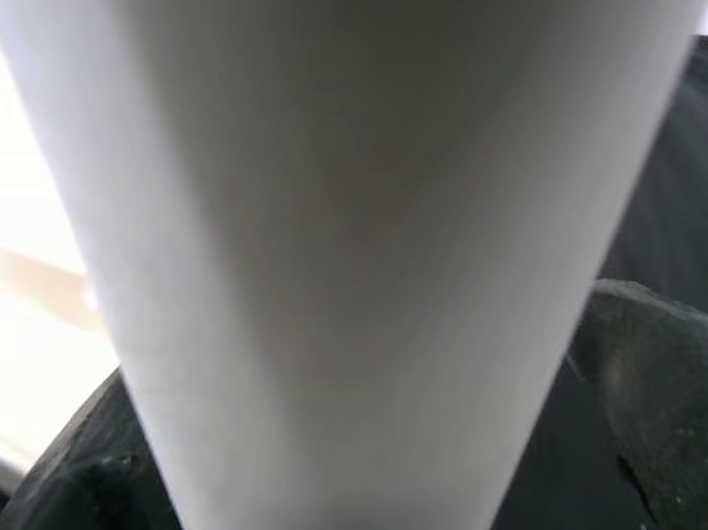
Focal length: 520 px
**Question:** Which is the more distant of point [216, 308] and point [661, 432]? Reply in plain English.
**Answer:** Of the pair point [216, 308] and point [661, 432], the one farther out is point [661, 432].

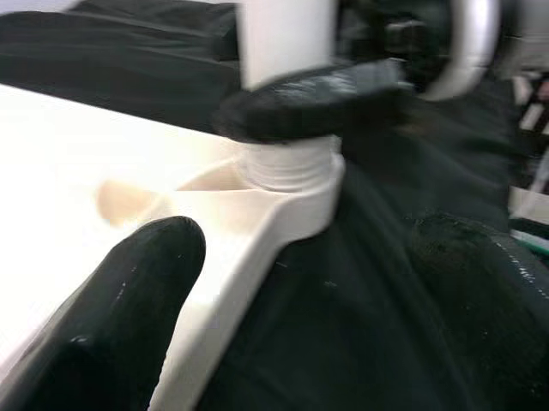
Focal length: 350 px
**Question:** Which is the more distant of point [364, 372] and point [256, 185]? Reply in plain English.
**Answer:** Of the pair point [364, 372] and point [256, 185], the one farther out is point [256, 185].

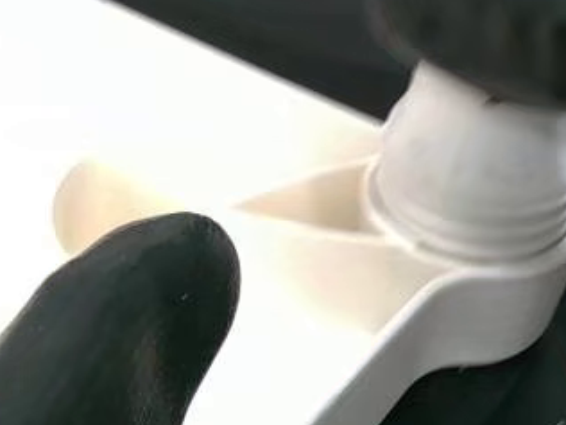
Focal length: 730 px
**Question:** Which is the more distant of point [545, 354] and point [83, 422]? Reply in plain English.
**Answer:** Of the pair point [545, 354] and point [83, 422], the one farther out is point [545, 354].

